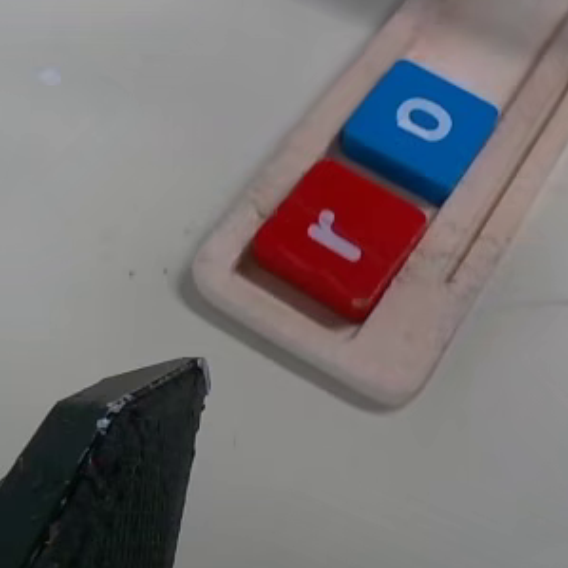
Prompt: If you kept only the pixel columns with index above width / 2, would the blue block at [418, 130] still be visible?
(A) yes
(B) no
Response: (A)

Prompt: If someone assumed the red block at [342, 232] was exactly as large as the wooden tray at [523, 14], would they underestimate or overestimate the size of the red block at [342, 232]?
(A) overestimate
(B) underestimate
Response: (A)

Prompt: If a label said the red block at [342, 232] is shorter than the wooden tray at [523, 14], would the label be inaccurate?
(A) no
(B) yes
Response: (A)

